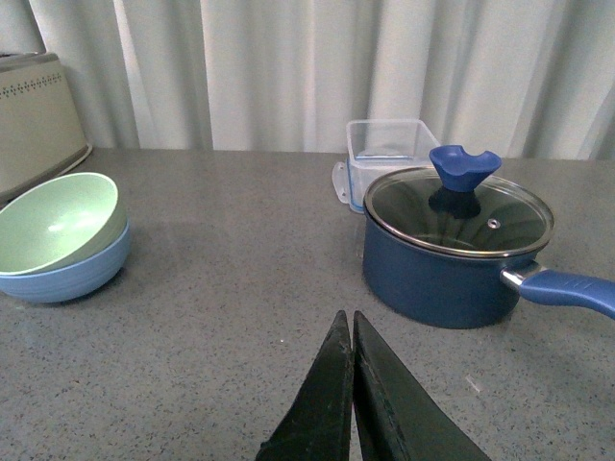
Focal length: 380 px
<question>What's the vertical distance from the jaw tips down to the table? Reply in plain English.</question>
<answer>The fingertips are 186 millimeters off the table.</answer>
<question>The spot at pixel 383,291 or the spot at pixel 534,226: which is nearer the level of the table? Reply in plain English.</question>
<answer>Of the spot at pixel 383,291 and the spot at pixel 534,226, the spot at pixel 383,291 is lower.</answer>
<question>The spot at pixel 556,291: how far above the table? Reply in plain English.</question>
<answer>Relative to the table, the height of the spot at pixel 556,291 is 83 millimeters.</answer>
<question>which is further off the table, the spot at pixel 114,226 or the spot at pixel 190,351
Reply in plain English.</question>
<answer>The one that's higher is the spot at pixel 114,226.</answer>
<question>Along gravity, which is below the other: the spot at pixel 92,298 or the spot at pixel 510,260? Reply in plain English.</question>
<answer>The one that's lower is the spot at pixel 92,298.</answer>
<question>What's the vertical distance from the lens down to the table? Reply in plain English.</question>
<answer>The lens's height over the table is 258 millimeters.</answer>
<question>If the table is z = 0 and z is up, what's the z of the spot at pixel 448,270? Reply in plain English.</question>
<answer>The spot at pixel 448,270 is 71 millimeters above the table.</answer>
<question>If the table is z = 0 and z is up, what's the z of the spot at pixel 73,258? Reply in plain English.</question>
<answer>Measured up from the table, the spot at pixel 73,258 is at 63 millimeters.</answer>
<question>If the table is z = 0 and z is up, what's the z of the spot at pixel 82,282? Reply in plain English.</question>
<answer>Measured up from the table, the spot at pixel 82,282 is at 34 millimeters.</answer>
